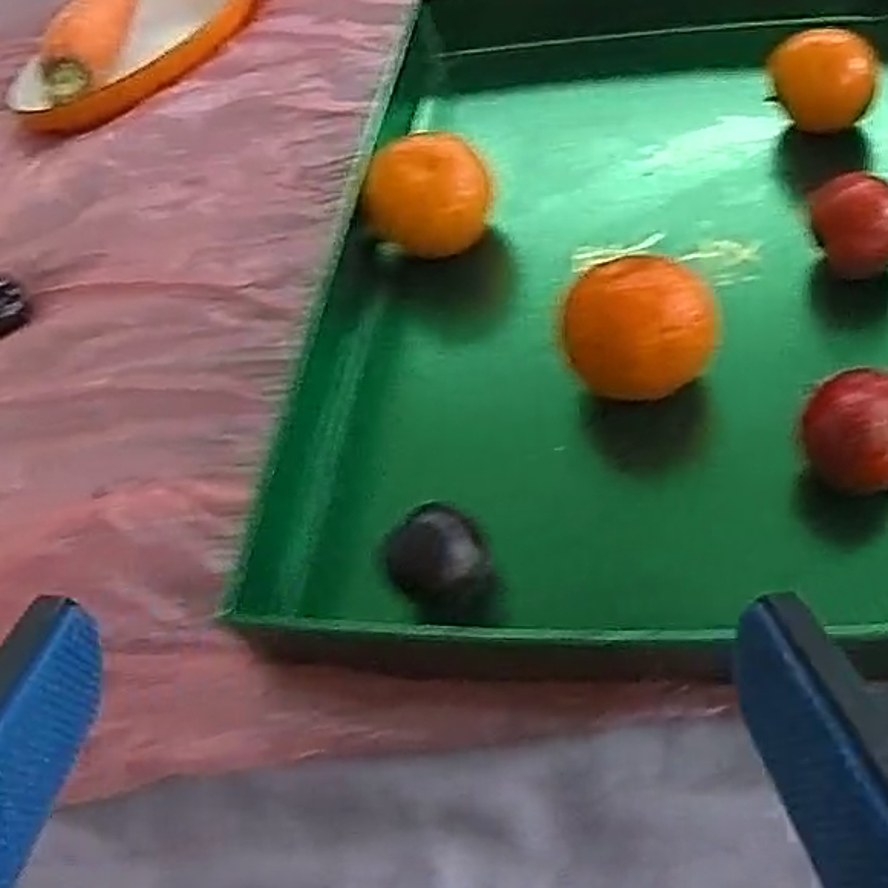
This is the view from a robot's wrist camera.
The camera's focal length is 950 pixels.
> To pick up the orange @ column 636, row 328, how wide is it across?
roughly 0.044 meters
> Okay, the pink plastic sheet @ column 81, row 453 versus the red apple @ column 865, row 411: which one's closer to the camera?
the red apple
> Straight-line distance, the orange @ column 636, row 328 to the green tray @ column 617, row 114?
roughly 0.148 meters
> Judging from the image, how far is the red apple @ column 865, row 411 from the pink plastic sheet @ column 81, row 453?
roughly 0.257 meters
